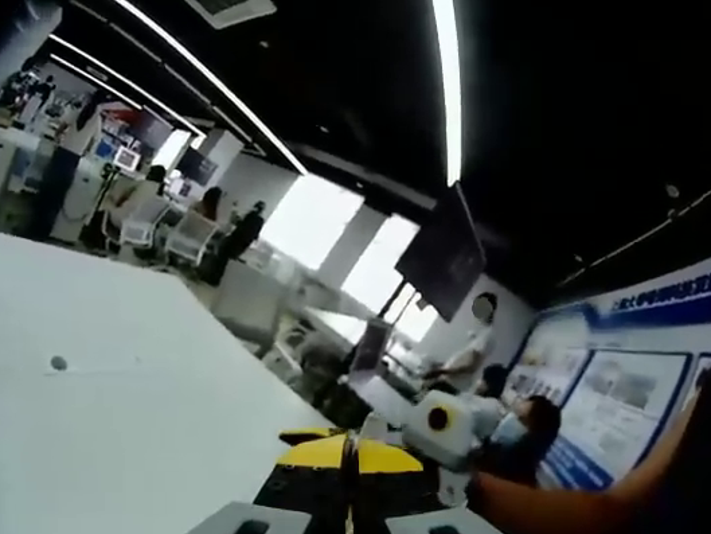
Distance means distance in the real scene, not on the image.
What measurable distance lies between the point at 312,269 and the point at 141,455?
4953 millimetres

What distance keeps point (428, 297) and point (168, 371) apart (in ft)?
2.86

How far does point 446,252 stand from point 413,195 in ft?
11.10

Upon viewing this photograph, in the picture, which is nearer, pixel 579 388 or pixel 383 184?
pixel 579 388

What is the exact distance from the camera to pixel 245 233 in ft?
12.08

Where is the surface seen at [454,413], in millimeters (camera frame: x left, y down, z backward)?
(-93, 132, -225)

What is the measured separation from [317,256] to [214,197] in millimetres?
2592

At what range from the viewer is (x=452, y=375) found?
79.74 inches

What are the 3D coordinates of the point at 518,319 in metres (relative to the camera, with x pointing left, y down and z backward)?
(-2.546, 0.744, -3.880)

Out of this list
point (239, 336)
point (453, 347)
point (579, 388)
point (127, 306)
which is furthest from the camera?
point (453, 347)

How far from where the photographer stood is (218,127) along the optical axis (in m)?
5.33

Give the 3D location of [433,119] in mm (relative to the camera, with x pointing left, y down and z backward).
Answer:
(-807, -1578, -2635)

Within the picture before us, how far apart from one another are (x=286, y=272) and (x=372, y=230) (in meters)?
1.72

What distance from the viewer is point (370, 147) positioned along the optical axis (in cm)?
387.6

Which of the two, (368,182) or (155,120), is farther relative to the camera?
(368,182)

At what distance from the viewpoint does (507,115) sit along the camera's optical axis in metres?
1.87

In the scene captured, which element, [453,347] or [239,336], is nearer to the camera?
[239,336]

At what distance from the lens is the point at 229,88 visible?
10.297 ft

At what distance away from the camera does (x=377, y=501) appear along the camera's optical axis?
0.06 meters

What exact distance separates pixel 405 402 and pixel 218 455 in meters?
0.85

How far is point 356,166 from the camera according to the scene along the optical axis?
14.713 ft

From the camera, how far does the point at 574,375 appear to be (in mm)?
1790

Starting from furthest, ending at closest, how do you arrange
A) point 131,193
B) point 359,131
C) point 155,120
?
point 359,131
point 155,120
point 131,193
